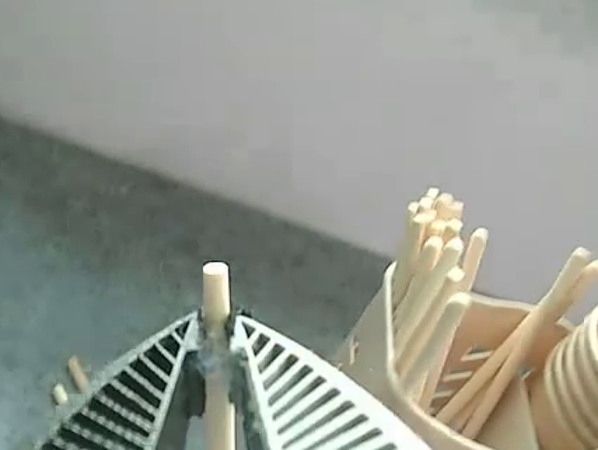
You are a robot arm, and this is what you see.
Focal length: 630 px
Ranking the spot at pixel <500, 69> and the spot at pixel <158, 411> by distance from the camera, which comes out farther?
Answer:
the spot at pixel <500, 69>
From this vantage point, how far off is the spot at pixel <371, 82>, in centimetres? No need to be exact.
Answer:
44 cm
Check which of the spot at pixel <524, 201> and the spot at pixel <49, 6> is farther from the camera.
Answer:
the spot at pixel <524, 201>
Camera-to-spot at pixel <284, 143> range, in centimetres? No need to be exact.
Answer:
47 cm
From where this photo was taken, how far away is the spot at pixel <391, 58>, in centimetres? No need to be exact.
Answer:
43 cm
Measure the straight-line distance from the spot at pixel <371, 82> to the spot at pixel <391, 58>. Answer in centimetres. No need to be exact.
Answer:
2 cm
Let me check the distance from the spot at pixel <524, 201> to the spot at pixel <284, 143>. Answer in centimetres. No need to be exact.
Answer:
18 cm
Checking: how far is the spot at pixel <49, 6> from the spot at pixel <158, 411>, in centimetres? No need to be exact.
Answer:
39 cm
